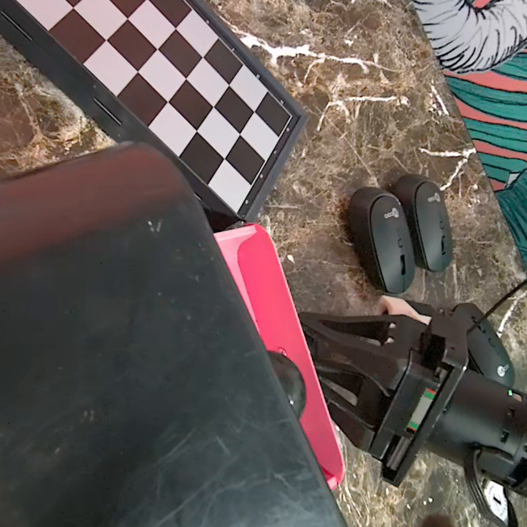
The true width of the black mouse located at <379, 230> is 2 inches.
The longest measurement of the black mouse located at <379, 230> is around 4 inches.
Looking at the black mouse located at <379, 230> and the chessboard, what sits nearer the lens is the chessboard.
